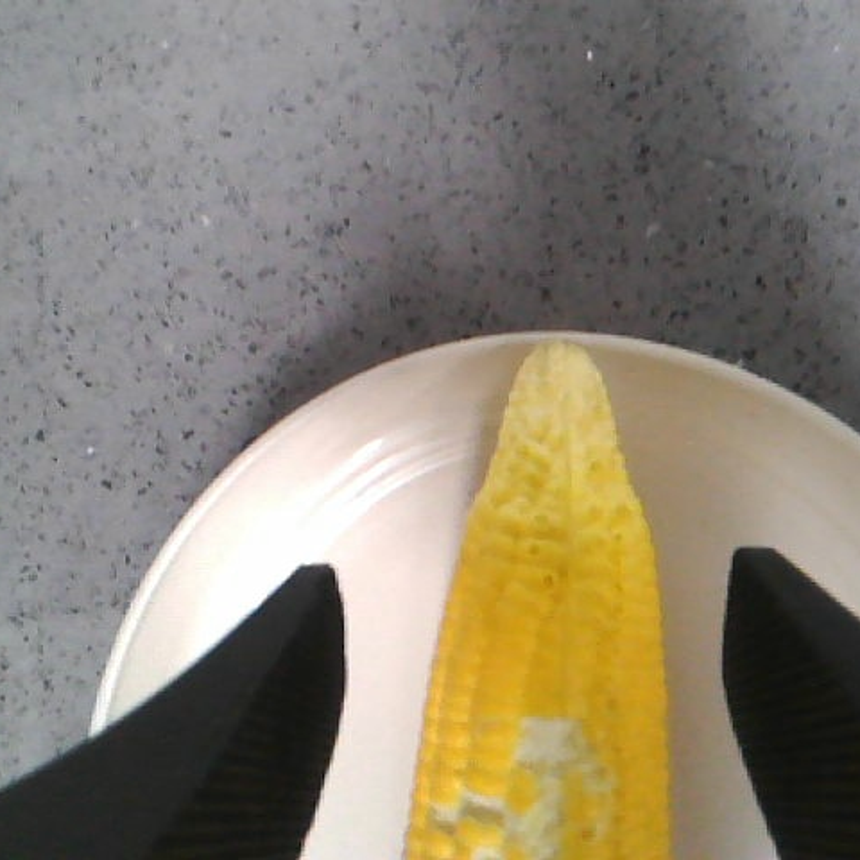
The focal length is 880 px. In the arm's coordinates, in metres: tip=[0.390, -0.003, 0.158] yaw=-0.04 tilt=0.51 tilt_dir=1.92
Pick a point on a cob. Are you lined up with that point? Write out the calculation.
Cob: at (543, 753)
Where the gripper would land: (558, 595)
Gap right in the image ≈ -0.001 m
Gap up in the image ≈ -0.022 m
Image right, in the arm's axes = (cos(yaw), sin(yaw)) = (cos(-0.04), sin(-0.04)) = (0.999, -0.040)
Image up, in the arm's axes = (-sin(yaw), cos(yaw)) = (0.040, 0.999)
Move = gap right × image right + gap up × image up = -0.001 × (0.999, -0.040) + (-0.022) × (0.040, 0.999) = (-0.002, -0.022) m
Target = tip + move = (0.390, -0.003) + (-0.002, -0.022) = (0.388, -0.025) m
Distance to move = √((-0.002)² + (-0.022)²) = 0.022 m
Lined up (within 0.02 m)? 0.022 ≥ 0.02, so no
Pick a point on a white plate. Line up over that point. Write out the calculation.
White plate: at (361, 484)
Where the gripper would land: (558, 595)
Gap right in the image ≈ -0.047 m
Gap up in the image ≈ 0.016 m
Image right, in the arm's axes = (cos(yaw), sin(yaw)) = (cos(-0.04), sin(-0.04)) = (0.999, -0.040)
Image up, in the arm's axes = (-sin(yaw), cos(yaw)) = (0.040, 0.999)
Move = gap right × image right + gap up × image up = -0.047 × (0.999, -0.040) + 0.016 × (0.040, 0.999) = (-0.046, 0.018) m
Target = tip + move = (0.390, -0.003) + (-0.046, 0.018) = (0.344, 0.015) m
Distance to move = √((-0.046)² + 0.018²) = 0.049 m
Lined up before moving (within 0.02 m)? 0.049 ≥ 0.02, so no
